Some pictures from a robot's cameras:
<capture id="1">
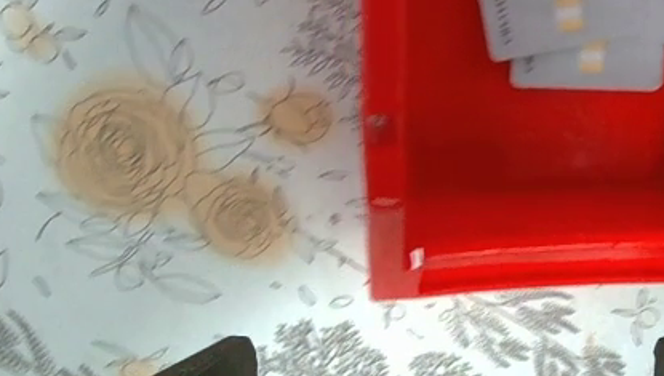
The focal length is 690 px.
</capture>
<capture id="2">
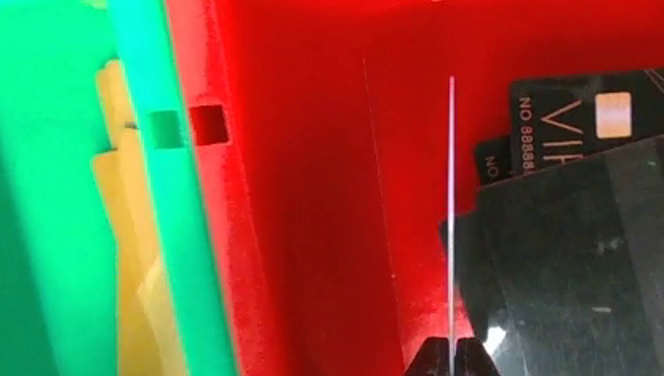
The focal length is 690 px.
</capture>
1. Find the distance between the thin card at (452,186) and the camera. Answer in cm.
19.0
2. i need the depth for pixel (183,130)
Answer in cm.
13.1
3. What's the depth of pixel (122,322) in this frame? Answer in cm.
23.4
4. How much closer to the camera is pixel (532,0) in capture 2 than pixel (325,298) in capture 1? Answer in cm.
6.7
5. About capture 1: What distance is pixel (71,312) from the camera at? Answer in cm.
24.8
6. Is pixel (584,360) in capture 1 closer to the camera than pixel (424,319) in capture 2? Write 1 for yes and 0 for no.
0
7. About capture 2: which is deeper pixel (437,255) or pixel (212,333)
pixel (437,255)
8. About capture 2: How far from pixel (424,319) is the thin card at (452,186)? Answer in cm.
4.2
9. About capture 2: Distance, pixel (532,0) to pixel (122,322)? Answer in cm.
16.0
